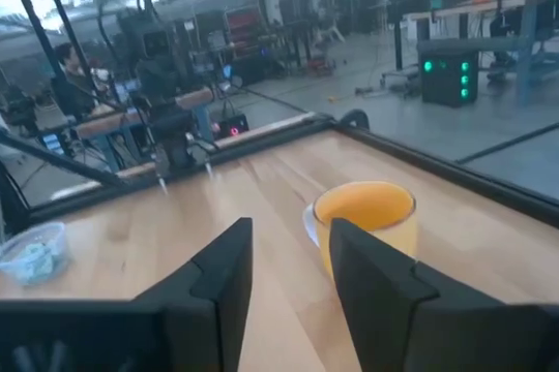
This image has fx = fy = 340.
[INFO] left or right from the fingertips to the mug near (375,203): right
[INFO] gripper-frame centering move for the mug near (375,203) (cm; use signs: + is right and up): 10, -7
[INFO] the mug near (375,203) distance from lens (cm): 32
